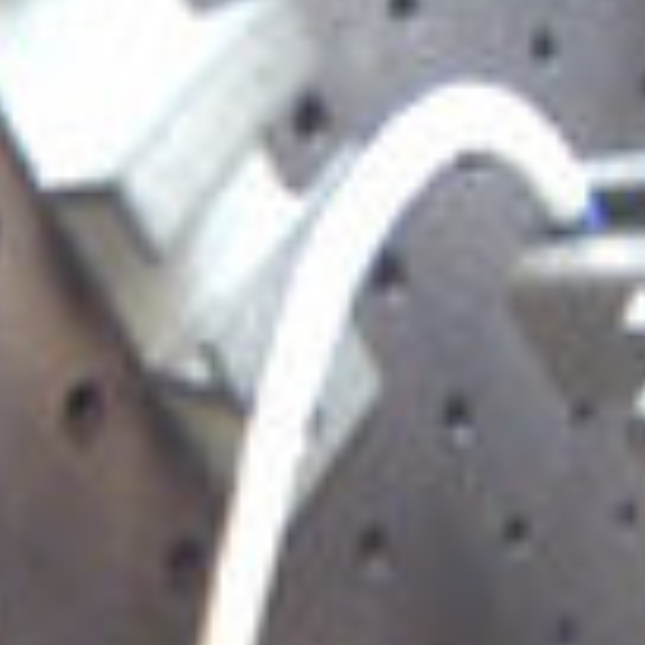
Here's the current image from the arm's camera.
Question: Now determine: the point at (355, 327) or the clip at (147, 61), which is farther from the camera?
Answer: point at (355, 327)

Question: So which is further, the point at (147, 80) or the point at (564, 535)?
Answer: point at (564, 535)

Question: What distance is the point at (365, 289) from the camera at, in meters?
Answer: 0.161

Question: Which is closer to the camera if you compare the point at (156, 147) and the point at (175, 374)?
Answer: point at (156, 147)

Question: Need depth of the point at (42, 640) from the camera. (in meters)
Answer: 0.132

